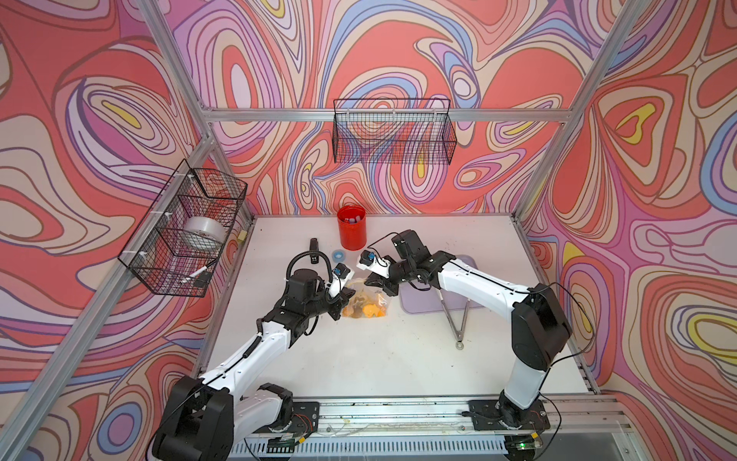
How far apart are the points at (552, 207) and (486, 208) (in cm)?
27.4
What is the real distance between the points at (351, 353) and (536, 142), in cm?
97.5
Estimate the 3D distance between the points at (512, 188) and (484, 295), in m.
0.803
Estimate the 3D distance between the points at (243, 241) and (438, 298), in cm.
80.7
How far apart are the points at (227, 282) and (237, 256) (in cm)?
11.8
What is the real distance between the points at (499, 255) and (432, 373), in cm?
53.8
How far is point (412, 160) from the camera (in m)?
1.077
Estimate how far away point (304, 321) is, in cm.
62.8
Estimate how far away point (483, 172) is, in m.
1.119
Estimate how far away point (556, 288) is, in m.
1.022
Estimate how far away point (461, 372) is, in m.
0.832
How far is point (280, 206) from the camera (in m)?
1.230
